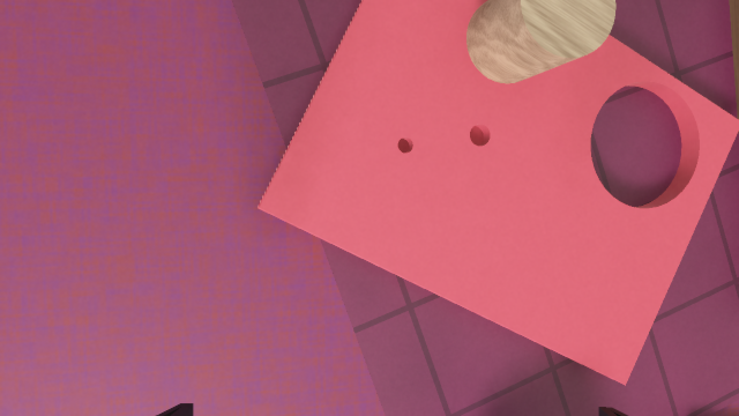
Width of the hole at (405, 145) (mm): 6
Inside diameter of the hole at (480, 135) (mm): 9
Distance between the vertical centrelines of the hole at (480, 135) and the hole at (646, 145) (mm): 77
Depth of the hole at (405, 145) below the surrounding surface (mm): 5
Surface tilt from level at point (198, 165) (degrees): 0
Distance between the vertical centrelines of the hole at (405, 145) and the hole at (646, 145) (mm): 108
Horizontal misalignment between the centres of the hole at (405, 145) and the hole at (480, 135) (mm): 31
